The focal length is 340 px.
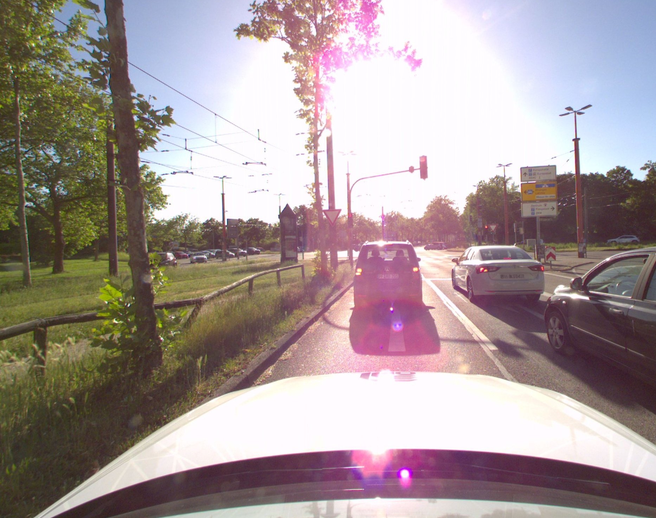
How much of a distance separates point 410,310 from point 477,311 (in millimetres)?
1482

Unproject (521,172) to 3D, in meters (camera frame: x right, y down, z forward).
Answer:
(12.63, -5.51, 20.19)

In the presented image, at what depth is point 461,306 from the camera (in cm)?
786

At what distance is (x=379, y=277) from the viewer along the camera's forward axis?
8.04 m

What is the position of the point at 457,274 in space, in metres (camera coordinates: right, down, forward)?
(4.14, 0.50, 10.30)

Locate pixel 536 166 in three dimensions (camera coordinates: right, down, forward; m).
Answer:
(13.49, -5.85, 19.84)

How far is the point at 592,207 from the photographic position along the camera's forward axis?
52.1 meters

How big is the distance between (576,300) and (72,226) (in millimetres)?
42082

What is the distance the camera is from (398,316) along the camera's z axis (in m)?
7.22

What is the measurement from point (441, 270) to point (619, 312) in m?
16.0

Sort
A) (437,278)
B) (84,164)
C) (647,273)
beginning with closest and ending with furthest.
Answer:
(647,273), (437,278), (84,164)

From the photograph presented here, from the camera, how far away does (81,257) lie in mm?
58916

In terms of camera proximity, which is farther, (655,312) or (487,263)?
(487,263)

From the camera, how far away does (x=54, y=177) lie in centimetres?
3051

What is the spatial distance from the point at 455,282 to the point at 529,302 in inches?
135

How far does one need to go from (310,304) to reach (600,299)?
581cm

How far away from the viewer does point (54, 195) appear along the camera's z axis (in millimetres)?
30640

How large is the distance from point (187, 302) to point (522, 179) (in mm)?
21442

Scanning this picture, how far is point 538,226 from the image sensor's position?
61.0 meters

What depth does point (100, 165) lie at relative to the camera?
26267 millimetres

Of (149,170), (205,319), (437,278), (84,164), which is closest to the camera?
(205,319)

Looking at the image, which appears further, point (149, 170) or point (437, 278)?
point (149, 170)

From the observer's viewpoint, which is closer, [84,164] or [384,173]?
[384,173]
